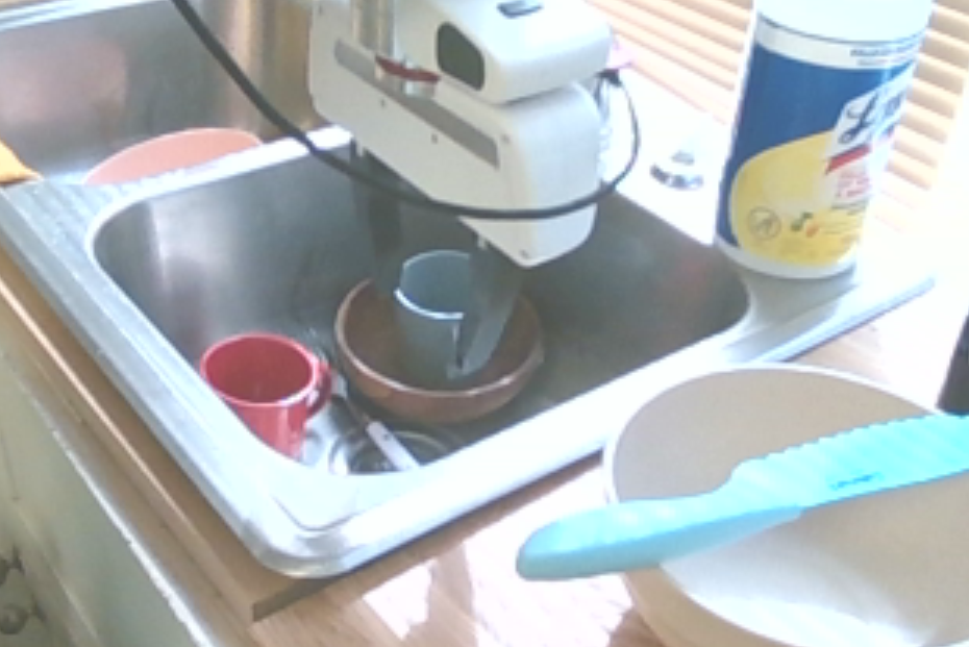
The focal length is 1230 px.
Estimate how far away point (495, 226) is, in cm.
56.5
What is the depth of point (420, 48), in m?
0.537
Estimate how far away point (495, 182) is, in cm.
55.4
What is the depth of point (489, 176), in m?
0.557
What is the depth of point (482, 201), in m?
0.568
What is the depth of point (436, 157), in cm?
59.1
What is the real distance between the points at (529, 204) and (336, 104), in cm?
16.9
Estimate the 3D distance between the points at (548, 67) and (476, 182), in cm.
7.4
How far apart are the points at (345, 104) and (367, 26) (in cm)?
9.8
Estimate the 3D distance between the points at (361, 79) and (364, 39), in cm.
6.7
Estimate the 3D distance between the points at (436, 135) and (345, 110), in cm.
8.5
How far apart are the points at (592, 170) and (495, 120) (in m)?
0.052
